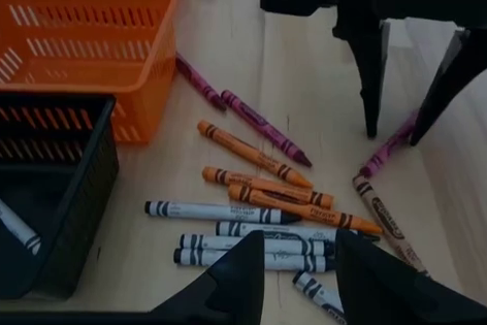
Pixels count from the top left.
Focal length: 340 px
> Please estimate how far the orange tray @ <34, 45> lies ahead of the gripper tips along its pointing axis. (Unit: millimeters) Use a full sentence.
To be level with the orange tray, the gripper must still advance 200mm.
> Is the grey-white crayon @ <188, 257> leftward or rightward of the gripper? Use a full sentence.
Horizontally, the grey-white crayon @ <188, 257> is offset from the gripper to the left.
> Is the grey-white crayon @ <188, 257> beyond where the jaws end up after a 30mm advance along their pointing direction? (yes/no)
Yes
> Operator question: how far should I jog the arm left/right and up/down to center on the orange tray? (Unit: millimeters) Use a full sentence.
Pointing the fingers straight at the orange tray calls for a shift of 204mm left and 68mm up.
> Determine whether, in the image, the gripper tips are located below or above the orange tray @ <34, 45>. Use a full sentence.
In the image, the gripper tips are below the orange tray @ <34, 45>.
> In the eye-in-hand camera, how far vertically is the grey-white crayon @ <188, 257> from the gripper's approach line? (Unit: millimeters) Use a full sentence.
Viewed through the wrist-mounted camera, the grey-white crayon @ <188, 257> is displaced vertically from the gripper's boresight by 42mm down.
